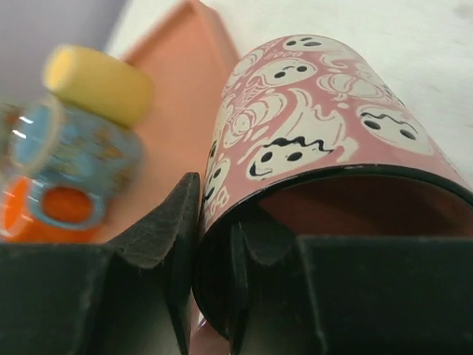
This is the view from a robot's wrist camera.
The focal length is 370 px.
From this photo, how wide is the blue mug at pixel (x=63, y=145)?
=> 123 millimetres
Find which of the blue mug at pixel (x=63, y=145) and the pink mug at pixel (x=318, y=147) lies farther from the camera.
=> the blue mug
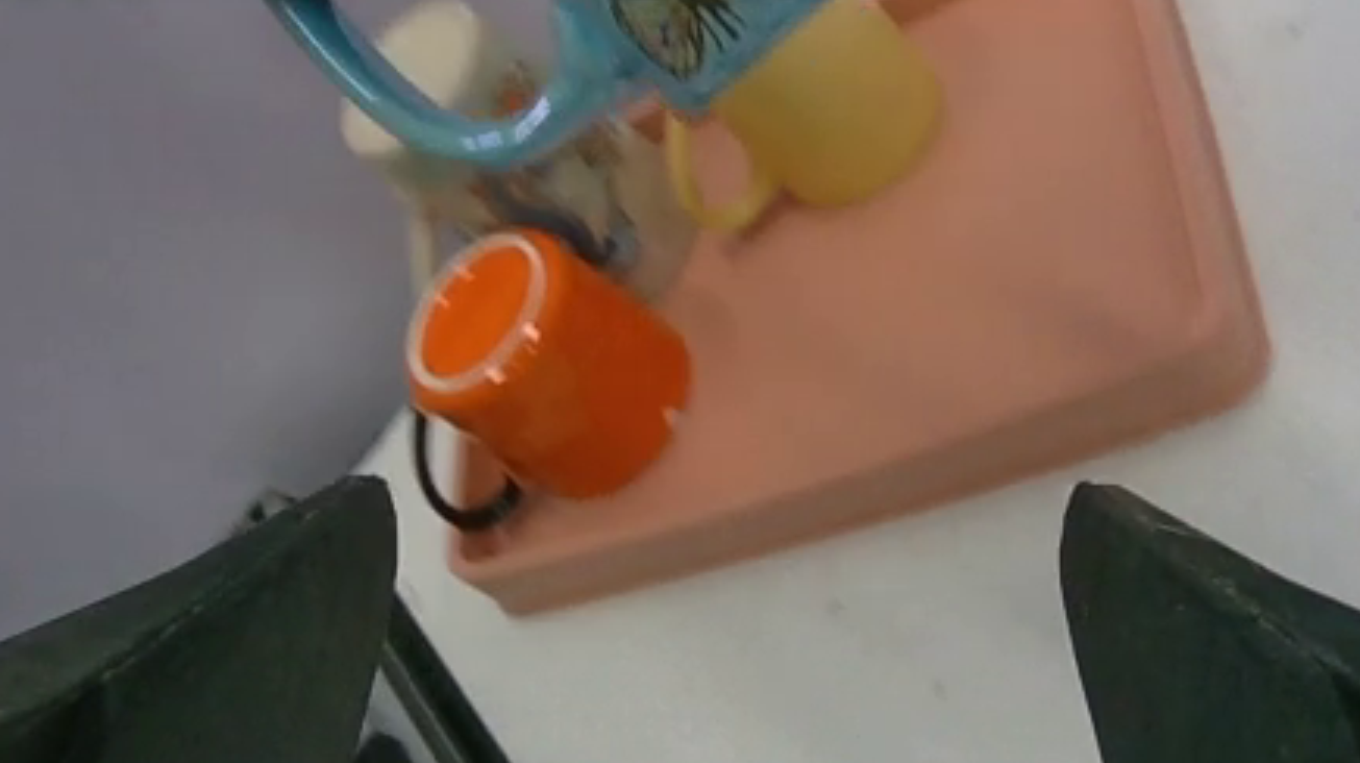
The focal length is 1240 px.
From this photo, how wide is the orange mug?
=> 110 millimetres
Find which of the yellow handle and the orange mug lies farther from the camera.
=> the yellow handle
